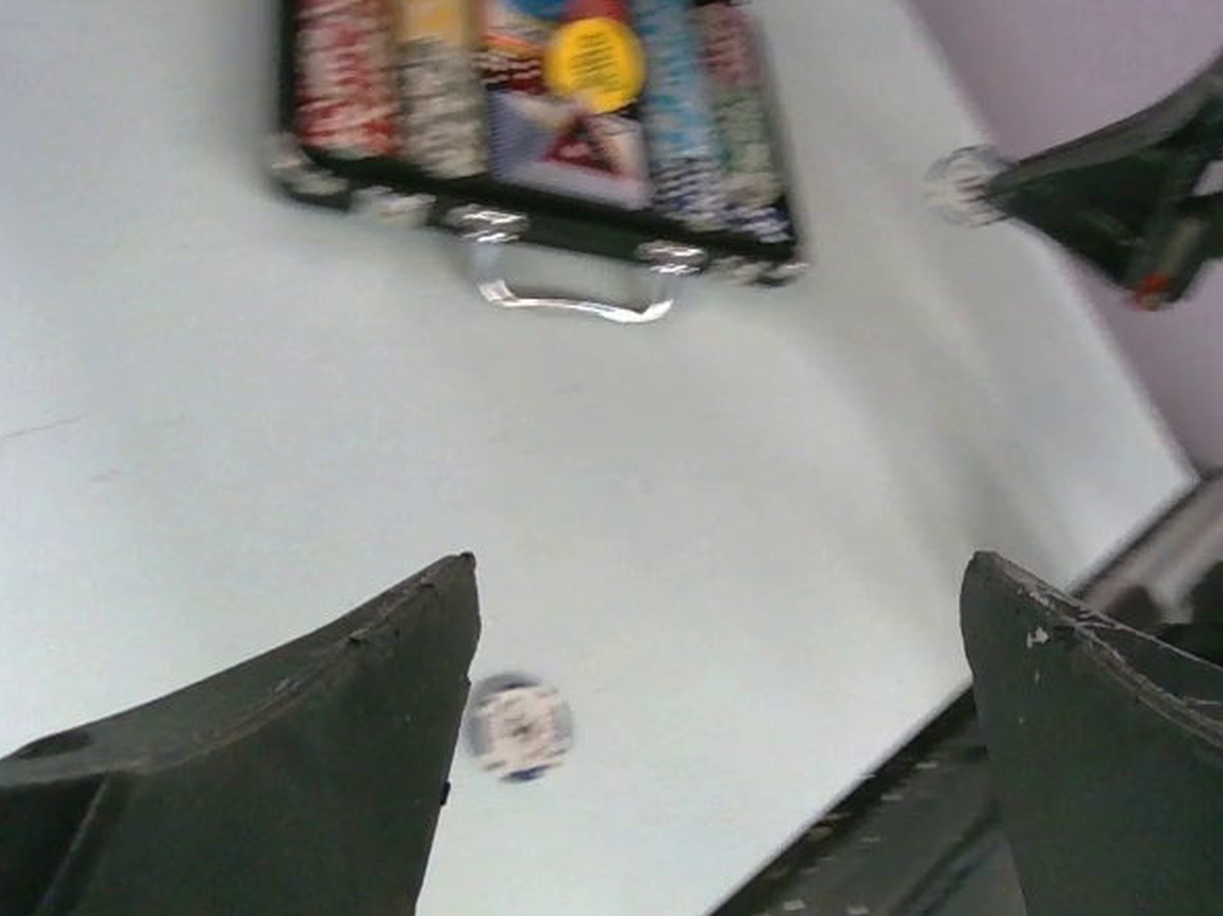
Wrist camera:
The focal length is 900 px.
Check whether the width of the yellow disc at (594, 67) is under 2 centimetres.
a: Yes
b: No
b: No
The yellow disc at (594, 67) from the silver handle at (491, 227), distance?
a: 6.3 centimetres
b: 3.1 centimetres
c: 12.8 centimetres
c: 12.8 centimetres
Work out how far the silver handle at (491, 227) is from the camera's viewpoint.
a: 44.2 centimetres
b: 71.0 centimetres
a: 44.2 centimetres
